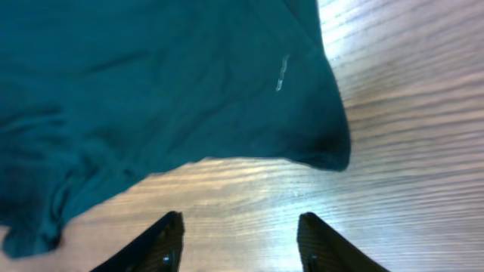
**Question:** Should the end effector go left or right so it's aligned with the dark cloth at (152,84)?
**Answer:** left

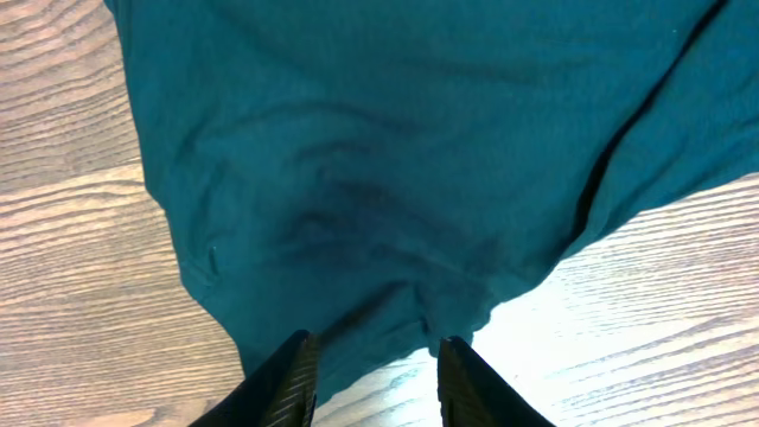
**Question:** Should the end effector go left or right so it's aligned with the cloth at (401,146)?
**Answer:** right

